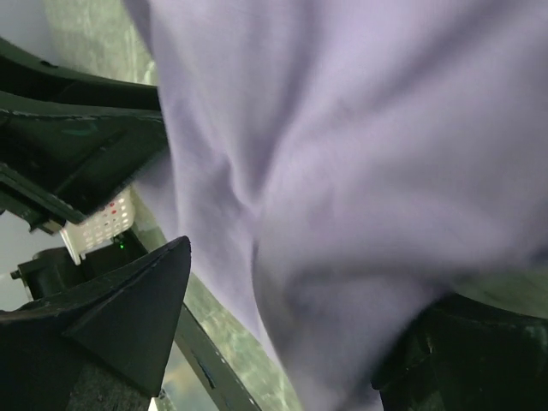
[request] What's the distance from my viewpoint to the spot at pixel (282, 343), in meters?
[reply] Maybe 0.136 m.
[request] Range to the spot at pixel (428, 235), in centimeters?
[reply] The depth is 10.3 cm.
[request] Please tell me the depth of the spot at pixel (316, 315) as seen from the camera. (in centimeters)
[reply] Around 12.4 cm.
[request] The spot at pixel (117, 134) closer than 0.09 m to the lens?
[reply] No
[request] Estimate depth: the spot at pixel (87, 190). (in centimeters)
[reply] That's 19.1 cm.
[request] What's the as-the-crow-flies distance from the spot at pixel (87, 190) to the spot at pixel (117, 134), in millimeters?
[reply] My estimate is 38 mm.
